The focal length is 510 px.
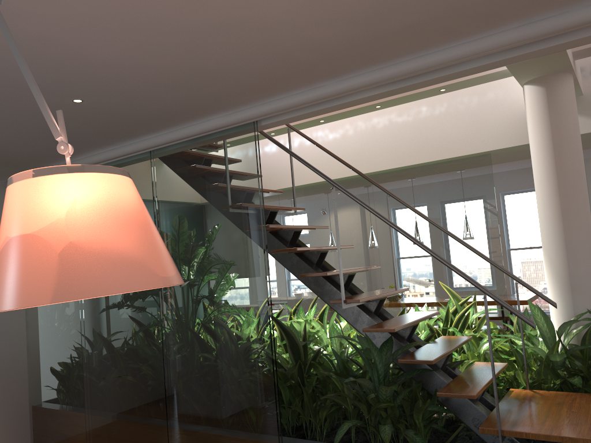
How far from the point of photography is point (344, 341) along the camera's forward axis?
381 cm

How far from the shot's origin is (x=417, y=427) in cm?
276

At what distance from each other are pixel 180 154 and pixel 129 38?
4.71ft

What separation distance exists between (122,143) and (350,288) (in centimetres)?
187

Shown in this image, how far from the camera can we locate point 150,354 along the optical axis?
3.53 m

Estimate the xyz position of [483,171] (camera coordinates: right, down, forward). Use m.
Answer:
(1.74, -0.46, 4.71)

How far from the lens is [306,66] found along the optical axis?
243 cm

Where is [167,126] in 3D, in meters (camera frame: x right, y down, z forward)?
(-0.81, -0.60, 3.23)

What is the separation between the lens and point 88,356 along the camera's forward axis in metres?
3.92

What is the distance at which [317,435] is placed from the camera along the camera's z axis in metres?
3.05

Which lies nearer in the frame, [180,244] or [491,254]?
[180,244]

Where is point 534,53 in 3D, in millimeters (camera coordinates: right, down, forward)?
(1078, -756, 2307)

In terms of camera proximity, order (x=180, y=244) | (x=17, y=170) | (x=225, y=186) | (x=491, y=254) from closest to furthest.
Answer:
(x=225, y=186) < (x=180, y=244) < (x=17, y=170) < (x=491, y=254)

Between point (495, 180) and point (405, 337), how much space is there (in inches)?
265

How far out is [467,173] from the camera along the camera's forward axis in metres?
4.80

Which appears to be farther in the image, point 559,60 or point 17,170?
point 17,170

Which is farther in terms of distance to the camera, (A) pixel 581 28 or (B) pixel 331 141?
(B) pixel 331 141

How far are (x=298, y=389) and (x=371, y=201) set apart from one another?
8.29 feet

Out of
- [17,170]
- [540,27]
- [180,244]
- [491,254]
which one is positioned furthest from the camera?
[491,254]

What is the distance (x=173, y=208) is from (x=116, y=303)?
90 cm

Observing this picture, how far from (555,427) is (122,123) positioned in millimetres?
2862

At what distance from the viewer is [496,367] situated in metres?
3.12

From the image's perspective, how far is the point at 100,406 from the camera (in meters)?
3.82
